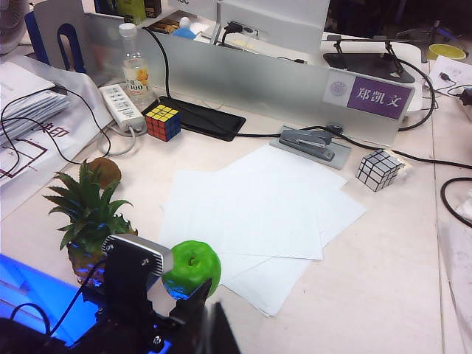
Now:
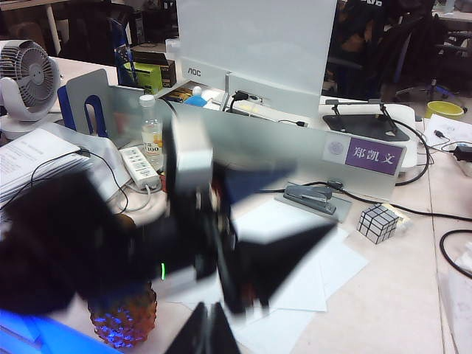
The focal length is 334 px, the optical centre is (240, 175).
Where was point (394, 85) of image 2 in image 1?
[395, 26]
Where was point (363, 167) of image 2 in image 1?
[367, 110]
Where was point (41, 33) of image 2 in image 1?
out of view
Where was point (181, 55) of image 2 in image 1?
out of view
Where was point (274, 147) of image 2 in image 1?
[271, 87]
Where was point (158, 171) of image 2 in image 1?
[143, 112]
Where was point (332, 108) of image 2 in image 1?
[334, 45]
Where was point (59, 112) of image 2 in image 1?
[30, 44]
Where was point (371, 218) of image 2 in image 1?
[372, 165]
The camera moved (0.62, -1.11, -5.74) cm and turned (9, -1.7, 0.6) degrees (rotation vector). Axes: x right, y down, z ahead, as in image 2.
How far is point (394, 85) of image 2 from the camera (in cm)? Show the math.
Match in image 1: (395, 26)
Lens distortion: small
Corrected for the turn = (395, 26) rotated by (-9, 1.7, -0.6) degrees = (397, 82)
Disparity in x = 397 - 394 = 3 px, too small to triangulate
Depth ≈ 349.8 cm
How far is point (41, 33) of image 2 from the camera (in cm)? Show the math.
Match in image 1: out of view, so can't triangulate
Depth ≈ 383.5 cm
